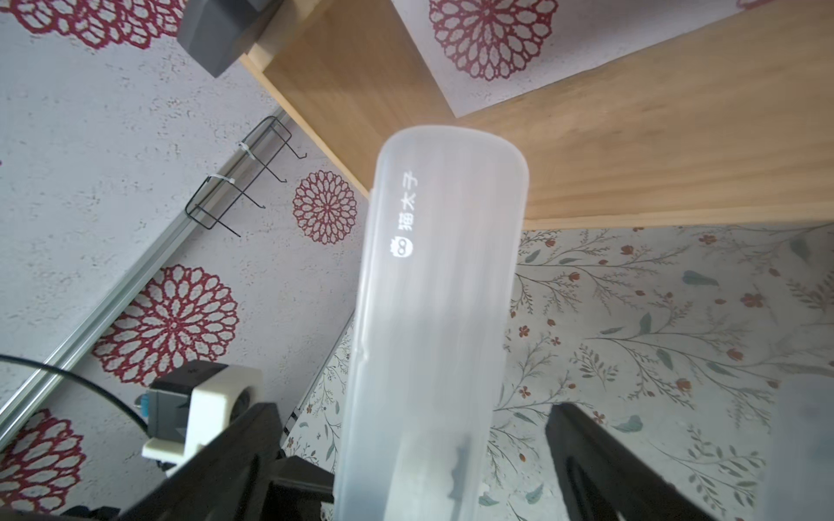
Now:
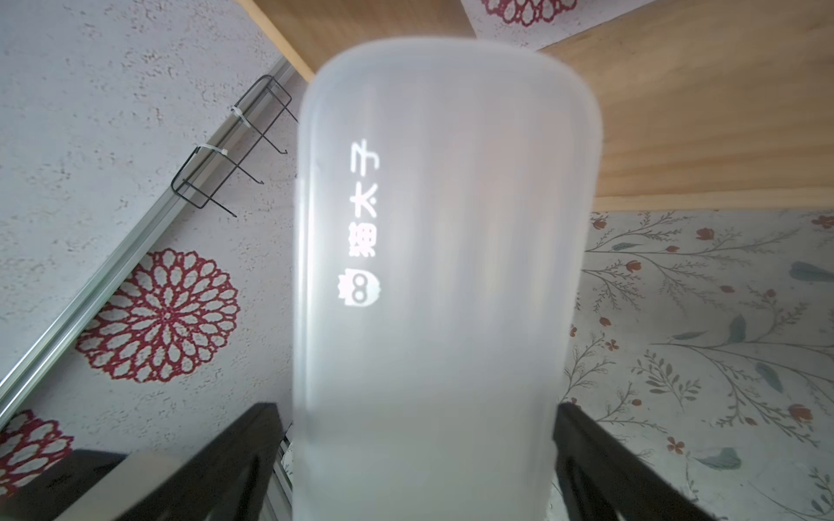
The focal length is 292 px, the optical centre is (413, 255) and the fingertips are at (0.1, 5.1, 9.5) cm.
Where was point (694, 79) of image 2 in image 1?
[580, 139]
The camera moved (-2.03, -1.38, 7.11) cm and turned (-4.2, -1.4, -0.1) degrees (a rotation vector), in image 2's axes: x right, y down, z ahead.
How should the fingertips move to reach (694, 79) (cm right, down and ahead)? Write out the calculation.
Match in image 1: (580, 139)
Lens distortion: small
With the camera's turn undone = (580, 139) rotated by (4.2, 1.4, 0.1) degrees = (596, 112)
Shift in x = 596 - 694 = -98 px
Pixels from centre = 596 - 413 = 183 px
Depth = (focal length · move right - pixels from centre · move ahead) / shift = (292 · (-2.03) - 183 · 7.11) / (-98) = (-592.76 - 1301.13) / (-98) = -1893.89 / (-98) = 19.3 cm
Right of the camera ≈ 18.7 cm
Down from the camera ≈ -10.9 cm
Offset = (right, down, depth) - fingertips = (18.7, -10.9, 19.3) - (0.1, 5.1, 9.5) = (18.6, -16.0, 9.8) cm
Between the fingers? no
